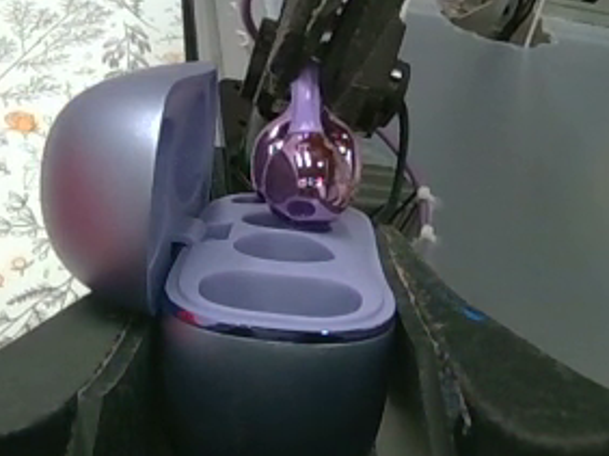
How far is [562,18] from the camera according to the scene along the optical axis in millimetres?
848

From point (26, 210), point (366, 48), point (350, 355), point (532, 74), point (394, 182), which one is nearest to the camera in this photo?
point (350, 355)

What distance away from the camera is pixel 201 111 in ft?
0.386

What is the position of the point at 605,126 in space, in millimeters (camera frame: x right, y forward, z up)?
(259, 727, 88)

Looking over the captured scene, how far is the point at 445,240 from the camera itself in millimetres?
569

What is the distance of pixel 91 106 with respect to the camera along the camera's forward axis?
9.3cm

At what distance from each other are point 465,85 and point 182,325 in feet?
2.134

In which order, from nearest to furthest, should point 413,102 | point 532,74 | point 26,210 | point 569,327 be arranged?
point 26,210 → point 569,327 → point 413,102 → point 532,74

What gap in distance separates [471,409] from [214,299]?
3.7 centimetres

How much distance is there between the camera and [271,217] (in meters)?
0.124

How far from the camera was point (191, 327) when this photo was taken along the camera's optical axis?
0.093 metres

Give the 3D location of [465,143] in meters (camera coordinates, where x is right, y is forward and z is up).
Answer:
(0.124, 0.654, 0.066)

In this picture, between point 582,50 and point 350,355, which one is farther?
point 582,50

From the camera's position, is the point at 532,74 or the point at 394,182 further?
the point at 532,74

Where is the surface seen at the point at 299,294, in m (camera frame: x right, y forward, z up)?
(-0.001, 0.101, -0.008)

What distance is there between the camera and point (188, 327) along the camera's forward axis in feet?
0.306

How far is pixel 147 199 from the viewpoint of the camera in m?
0.090

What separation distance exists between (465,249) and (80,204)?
498 millimetres

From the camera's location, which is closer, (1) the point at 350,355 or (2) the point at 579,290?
(1) the point at 350,355

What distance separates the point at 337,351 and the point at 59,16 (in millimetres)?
590

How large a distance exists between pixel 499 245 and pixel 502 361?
0.505 m

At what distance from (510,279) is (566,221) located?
9.1 centimetres

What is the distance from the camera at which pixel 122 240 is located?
0.091 m
